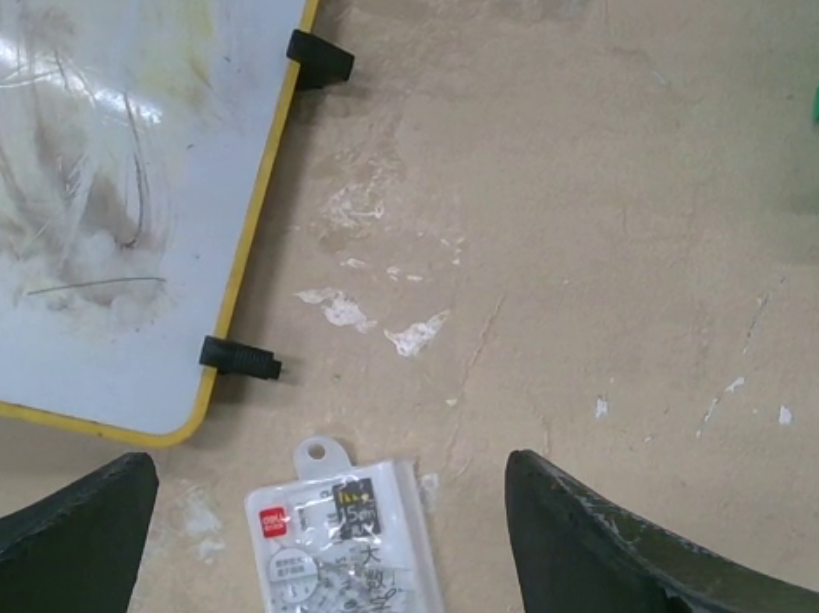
Prompt: How much more forward travel do the fingers need to be level with the yellow-rimmed whiteboard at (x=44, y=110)?
Options: 0.090 m | 0.185 m | 0.044 m
Response: 0.185 m

Prompt: Figure out whether the yellow-rimmed whiteboard lies left or right of the hand.
Options: right | left
Response: left

